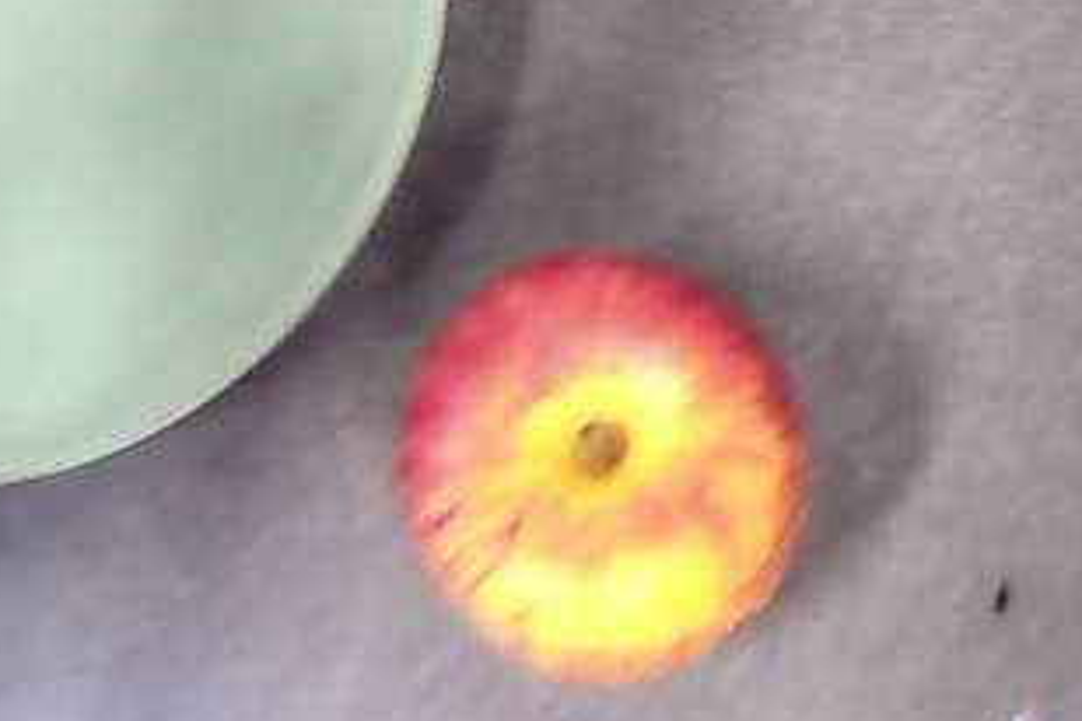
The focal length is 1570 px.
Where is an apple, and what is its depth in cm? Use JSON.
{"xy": [607, 467], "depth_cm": 25.2}
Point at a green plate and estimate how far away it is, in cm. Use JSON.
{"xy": [40, 40], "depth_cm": 37.3}
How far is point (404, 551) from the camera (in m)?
0.33
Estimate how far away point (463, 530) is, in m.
0.25
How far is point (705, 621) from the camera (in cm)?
25.2
